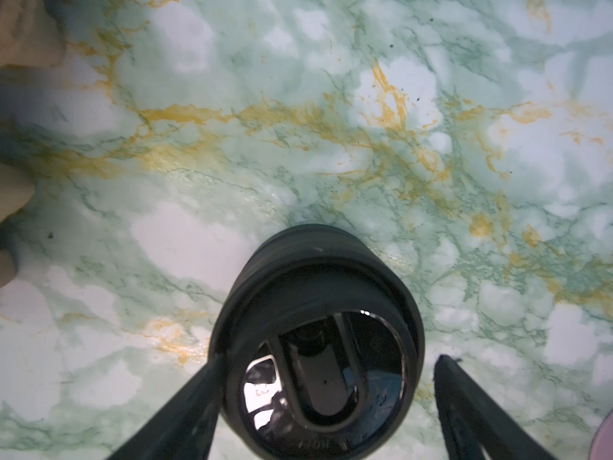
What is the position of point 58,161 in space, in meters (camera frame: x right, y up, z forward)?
(-0.128, 0.033, 0.144)

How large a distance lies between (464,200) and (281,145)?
0.112m

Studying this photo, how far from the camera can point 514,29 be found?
130mm

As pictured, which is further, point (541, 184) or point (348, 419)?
point (541, 184)

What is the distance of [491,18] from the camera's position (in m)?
0.130

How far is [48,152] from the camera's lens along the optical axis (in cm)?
14.3

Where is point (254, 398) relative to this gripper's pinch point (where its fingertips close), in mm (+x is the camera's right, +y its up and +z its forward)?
(-26, -11, 4)

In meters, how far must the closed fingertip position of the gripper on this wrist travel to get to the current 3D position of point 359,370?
0.013

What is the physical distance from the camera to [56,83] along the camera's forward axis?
138mm

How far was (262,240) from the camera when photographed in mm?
150

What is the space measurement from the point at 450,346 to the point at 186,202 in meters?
0.181

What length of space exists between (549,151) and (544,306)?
9.4 cm

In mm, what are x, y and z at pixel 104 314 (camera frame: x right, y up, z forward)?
(-114, -45, 158)

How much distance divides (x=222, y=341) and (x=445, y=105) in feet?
0.513

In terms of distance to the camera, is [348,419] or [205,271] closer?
[348,419]

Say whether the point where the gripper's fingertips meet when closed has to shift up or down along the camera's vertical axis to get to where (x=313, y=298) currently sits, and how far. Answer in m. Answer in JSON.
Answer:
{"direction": "up", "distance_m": 0.027}

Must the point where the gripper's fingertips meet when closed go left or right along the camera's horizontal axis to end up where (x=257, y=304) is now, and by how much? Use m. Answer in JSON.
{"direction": "left", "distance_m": 0.025}

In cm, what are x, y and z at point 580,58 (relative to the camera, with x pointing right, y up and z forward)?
(15.8, 9.4, 13.2)

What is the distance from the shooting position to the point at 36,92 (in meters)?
0.139

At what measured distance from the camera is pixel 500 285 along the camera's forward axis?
155 millimetres

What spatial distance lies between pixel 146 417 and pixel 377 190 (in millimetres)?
190

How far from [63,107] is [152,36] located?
56 millimetres

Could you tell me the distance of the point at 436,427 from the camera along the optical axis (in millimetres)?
68

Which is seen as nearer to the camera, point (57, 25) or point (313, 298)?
point (313, 298)

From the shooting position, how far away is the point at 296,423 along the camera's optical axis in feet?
0.338
